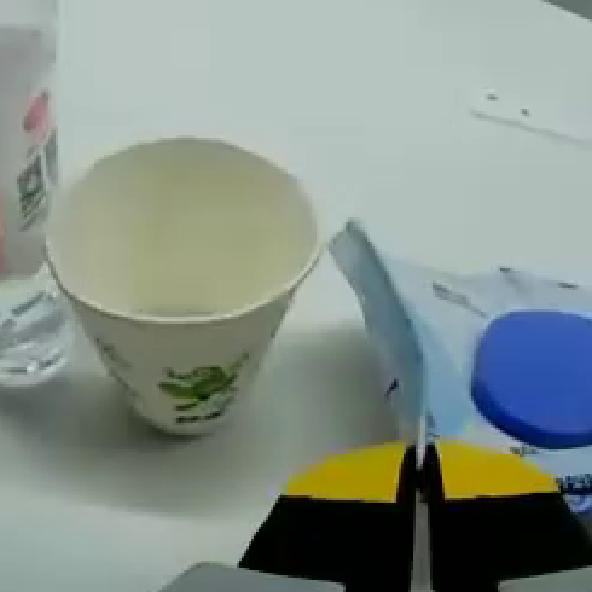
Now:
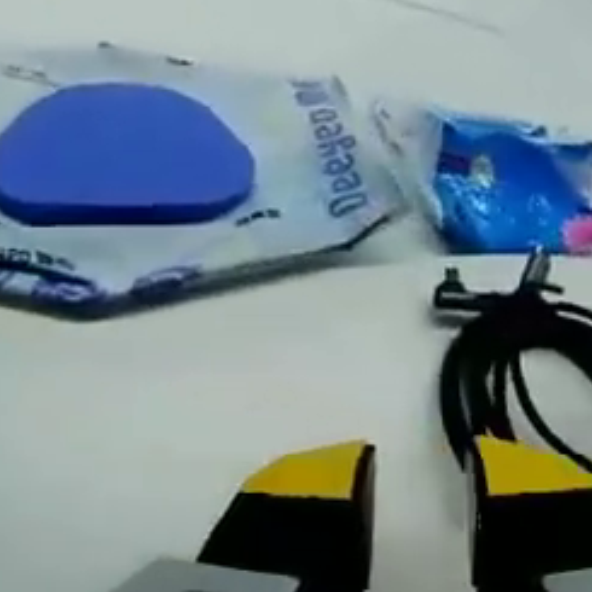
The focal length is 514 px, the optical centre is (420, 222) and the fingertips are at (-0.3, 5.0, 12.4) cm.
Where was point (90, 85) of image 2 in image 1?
[519, 313]
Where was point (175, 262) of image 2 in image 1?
out of view
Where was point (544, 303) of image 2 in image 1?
out of view
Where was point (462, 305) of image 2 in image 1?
out of view
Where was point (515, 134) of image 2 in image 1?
out of view
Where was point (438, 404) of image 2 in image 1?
out of view
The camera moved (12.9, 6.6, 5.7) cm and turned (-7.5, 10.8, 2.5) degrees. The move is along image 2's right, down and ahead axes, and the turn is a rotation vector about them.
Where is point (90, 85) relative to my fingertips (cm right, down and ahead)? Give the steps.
Same point in image 1: (519, 313)
Lens distortion: too large to triangulate
Estimated depth ≈ 18.2 cm
Right of the camera ≈ -14.2 cm
Down from the camera ≈ -5.9 cm
Offset = (right, down, depth) − fingertips = (-14.2, -5.9, 18.2) − (-0.3, 5.0, 12.4) = (-13.9, -10.9, 5.8) cm
Between the fingers? no
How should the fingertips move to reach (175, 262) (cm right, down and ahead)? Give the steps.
Same point in image 1: out of view, so can't triangulate
Estimated depth ≈ 15.5 cm
Right of the camera ≈ -8.1 cm
Down from the camera ≈ 1.3 cm
Offset = (right, down, depth) − fingertips = (-8.1, 1.3, 15.5) − (-0.3, 5.0, 12.4) = (-7.8, -3.7, 3.1) cm
Between the fingers? no
